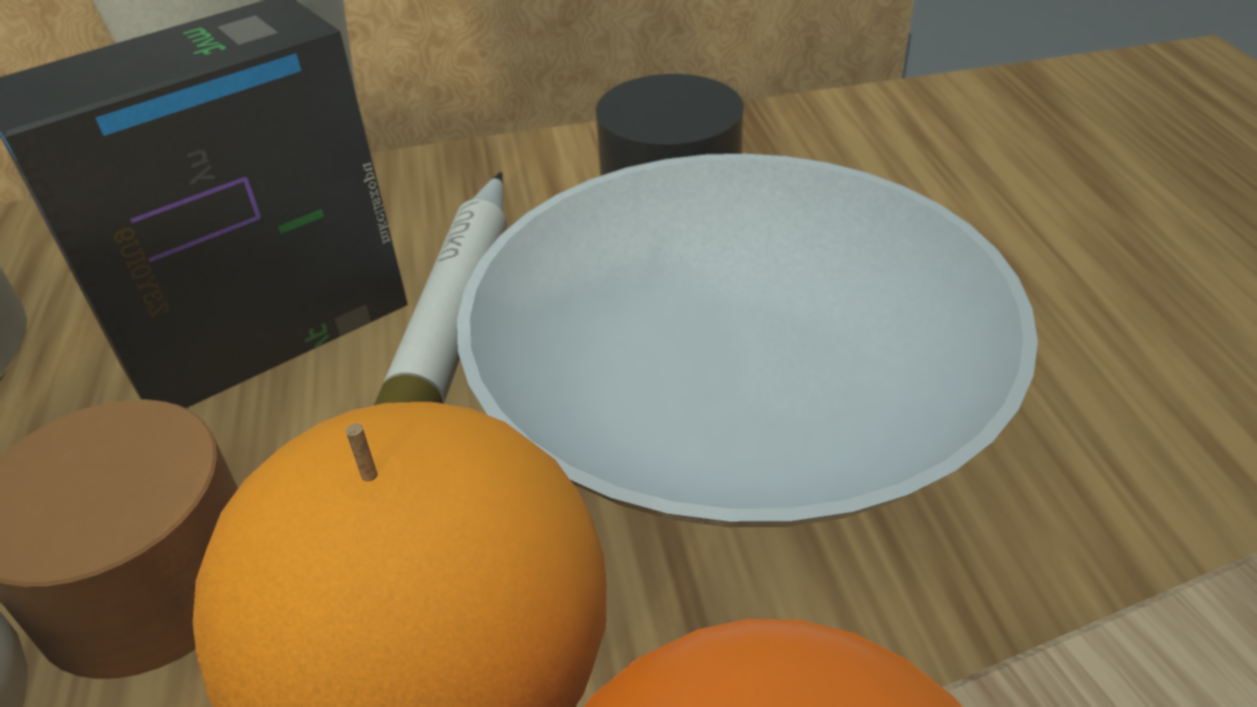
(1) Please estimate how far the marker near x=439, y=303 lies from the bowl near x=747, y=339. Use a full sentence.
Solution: From the marker near x=439, y=303 to the bowl near x=747, y=339 it is 8.2 cm.
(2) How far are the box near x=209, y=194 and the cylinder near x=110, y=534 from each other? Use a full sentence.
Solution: From the box near x=209, y=194 to the cylinder near x=110, y=534 it is 8.5 cm.
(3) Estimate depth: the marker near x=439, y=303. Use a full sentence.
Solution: Along the camera's viewing axis, the marker near x=439, y=303 is 25.8 cm out.
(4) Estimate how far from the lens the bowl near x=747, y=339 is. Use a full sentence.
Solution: The range from the camera to the bowl near x=747, y=339 is 26.0 cm.
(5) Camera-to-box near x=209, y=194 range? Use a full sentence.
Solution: The box near x=209, y=194 has a depth from the camera of 22.9 cm.
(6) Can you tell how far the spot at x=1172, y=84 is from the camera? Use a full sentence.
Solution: Seen from the camera, the spot at x=1172, y=84 lies at a depth of 36.2 cm.
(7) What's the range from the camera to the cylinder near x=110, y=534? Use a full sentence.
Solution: The cylinder near x=110, y=534 lies at roughly 18.3 cm from the camera.
